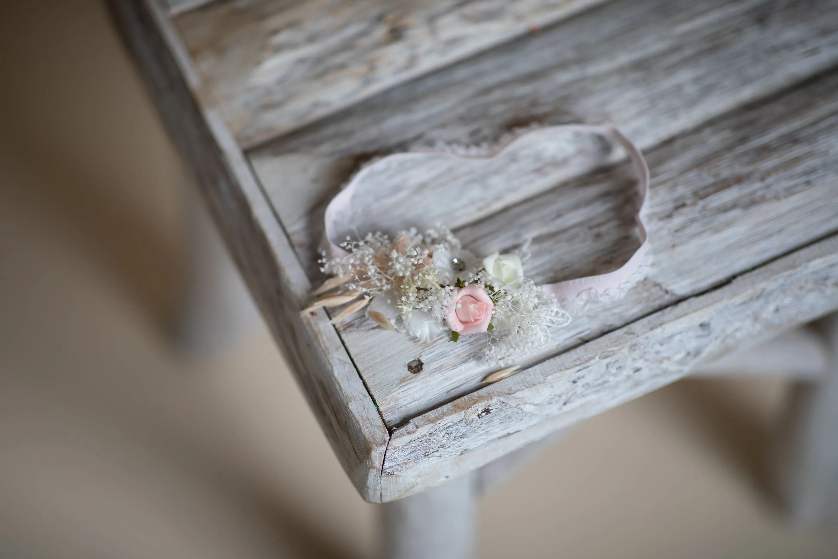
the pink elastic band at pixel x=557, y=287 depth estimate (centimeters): 44
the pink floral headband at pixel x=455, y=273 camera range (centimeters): 45
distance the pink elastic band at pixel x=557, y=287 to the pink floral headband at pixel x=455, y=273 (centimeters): 5
